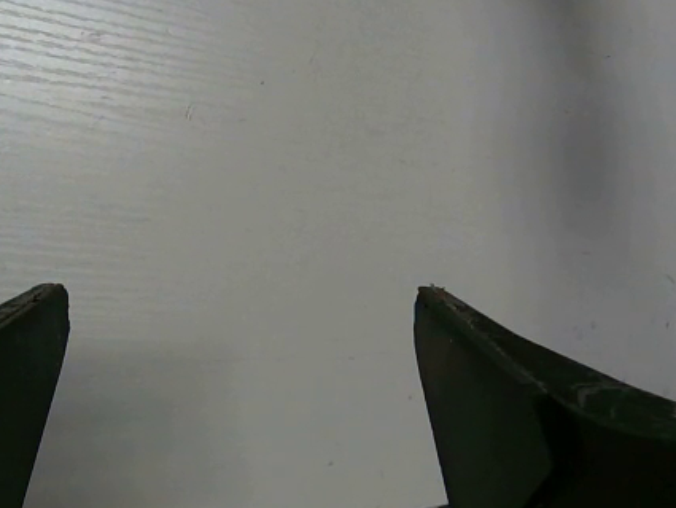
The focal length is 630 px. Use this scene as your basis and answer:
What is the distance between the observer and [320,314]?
31.7cm

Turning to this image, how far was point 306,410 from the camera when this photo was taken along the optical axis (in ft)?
1.042

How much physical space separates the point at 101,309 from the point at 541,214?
28.5 cm

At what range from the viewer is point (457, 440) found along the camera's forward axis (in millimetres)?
122

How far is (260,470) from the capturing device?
1.000 feet

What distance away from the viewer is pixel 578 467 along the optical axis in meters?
0.077

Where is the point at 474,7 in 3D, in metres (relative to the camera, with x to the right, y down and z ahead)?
(0.077, -0.140, 0.360)

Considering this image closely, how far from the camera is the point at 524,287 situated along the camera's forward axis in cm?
41.2

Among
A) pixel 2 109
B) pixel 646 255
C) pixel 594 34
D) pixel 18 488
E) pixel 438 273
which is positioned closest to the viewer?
pixel 18 488

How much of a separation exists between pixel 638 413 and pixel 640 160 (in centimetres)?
44.6

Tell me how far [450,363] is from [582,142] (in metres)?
0.351

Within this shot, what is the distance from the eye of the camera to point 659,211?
0.500 meters

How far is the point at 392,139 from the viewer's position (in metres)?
0.333

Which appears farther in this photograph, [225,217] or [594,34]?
[594,34]

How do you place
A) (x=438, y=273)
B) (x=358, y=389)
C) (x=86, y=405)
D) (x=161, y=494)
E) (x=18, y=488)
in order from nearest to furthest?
1. (x=18, y=488)
2. (x=86, y=405)
3. (x=161, y=494)
4. (x=358, y=389)
5. (x=438, y=273)

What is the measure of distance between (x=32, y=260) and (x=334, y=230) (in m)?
0.146

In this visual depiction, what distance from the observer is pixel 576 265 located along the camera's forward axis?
17.44 inches

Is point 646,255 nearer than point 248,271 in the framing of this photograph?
No

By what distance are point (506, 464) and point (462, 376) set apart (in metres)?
0.023

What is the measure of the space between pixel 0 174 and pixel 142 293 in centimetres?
7.5

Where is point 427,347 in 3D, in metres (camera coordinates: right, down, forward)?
(0.019, 0.021, 0.144)

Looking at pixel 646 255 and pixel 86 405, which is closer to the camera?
pixel 86 405

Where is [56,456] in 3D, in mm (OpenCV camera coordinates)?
(-114, 82, 243)
